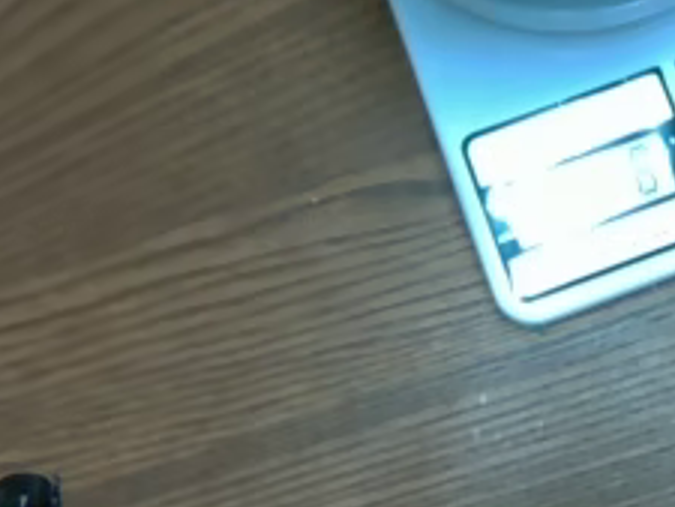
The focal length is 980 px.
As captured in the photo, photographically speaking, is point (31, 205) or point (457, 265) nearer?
point (457, 265)

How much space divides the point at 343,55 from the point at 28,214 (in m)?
0.121

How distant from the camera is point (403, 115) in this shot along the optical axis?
336mm

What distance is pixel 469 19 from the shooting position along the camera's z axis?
31.1cm

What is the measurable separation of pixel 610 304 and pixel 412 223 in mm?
71

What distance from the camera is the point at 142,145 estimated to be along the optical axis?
35.9 centimetres

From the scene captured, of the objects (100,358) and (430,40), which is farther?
(100,358)

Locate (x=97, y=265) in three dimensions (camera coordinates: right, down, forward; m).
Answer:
(-0.078, 0.003, 0.353)

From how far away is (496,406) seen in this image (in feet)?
1.007

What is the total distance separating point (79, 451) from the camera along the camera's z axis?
0.340 meters

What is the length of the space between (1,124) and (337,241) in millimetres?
132

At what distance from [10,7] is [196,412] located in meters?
0.169

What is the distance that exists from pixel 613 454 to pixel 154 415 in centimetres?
14.7

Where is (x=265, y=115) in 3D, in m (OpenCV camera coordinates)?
(-0.023, -0.048, 0.350)

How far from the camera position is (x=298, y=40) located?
35.3 centimetres

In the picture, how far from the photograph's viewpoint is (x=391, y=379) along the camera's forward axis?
12.52 inches

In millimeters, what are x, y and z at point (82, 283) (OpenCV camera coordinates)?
(-82, 9, 353)

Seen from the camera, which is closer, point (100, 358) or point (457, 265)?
point (457, 265)

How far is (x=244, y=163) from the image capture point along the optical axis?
0.348 metres

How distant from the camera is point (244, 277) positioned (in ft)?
1.111

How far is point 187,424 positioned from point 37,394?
5.2cm
